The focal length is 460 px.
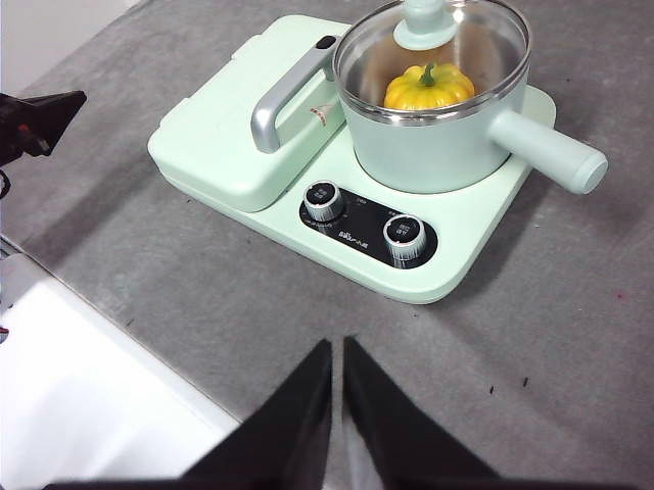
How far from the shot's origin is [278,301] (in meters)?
0.442

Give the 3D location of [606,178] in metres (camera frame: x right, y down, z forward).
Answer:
(0.256, -0.062, 0.437)

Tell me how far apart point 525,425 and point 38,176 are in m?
0.668

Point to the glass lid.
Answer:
[433,32]

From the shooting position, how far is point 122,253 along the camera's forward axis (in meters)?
0.523

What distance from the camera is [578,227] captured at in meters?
0.415

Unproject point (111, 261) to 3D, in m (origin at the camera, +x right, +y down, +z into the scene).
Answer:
(-0.250, 0.021, 0.519)

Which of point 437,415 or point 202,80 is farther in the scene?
point 202,80

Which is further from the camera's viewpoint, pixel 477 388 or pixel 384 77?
pixel 384 77

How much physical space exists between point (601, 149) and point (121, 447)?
20.55 inches

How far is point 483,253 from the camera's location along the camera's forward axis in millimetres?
421

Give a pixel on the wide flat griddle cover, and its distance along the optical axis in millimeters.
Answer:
[230, 123], 470 millimeters

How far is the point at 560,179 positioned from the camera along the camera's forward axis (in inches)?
12.78

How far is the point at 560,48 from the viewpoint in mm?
552

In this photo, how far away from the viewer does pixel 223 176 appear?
0.431 m

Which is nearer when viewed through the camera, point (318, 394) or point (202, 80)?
point (318, 394)

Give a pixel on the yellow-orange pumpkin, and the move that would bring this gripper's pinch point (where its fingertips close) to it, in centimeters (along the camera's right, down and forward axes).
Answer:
[429, 87], offset (8.2, -16.7, 28.3)

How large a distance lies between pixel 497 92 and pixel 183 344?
348 mm

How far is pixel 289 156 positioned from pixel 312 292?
0.131 meters

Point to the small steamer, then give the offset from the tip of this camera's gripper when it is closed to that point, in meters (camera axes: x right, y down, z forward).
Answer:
(440, 143), offset (0.080, -0.106, 0.230)

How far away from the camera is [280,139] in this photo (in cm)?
42.9
